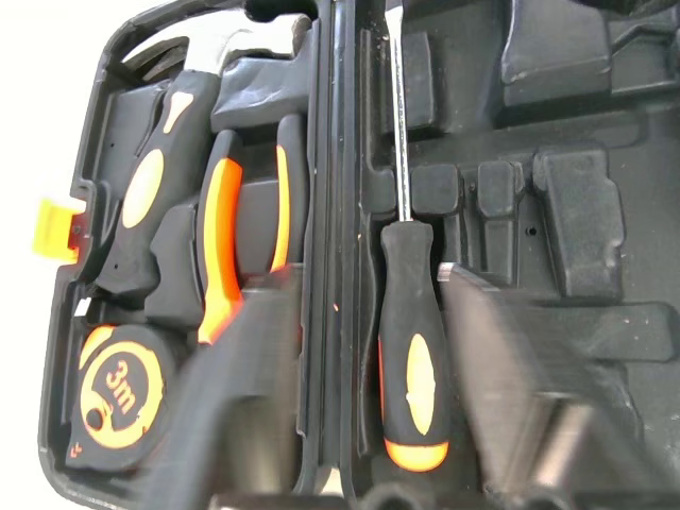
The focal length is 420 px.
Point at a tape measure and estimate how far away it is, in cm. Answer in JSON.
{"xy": [129, 363], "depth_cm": 18.3}
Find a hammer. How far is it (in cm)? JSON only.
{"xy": [173, 156], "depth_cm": 19.7}
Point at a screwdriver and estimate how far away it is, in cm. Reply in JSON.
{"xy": [414, 385], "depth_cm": 13.9}
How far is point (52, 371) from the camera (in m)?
0.19
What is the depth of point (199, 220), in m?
0.19
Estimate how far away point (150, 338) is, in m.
0.18
